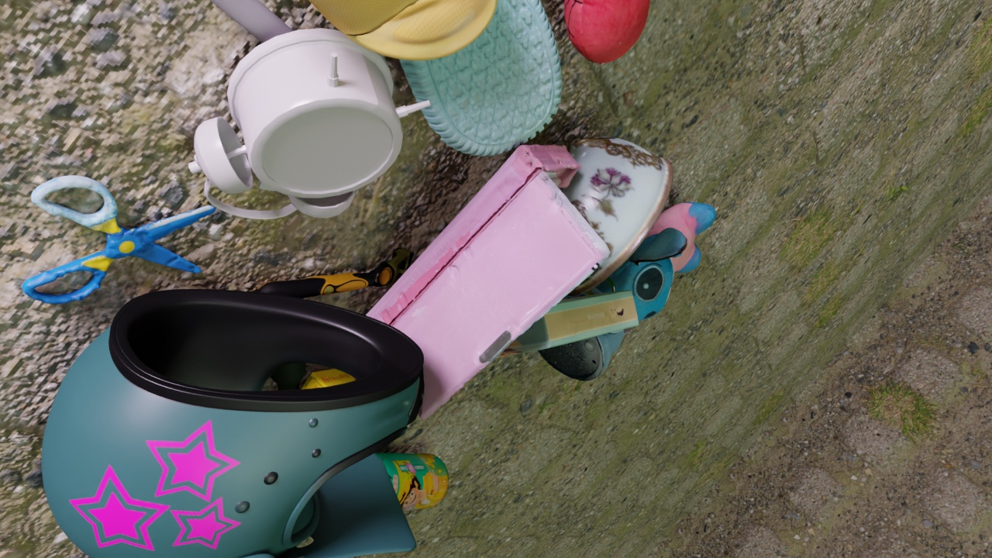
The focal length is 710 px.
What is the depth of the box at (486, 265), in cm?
60.8
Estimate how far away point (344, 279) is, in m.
0.600
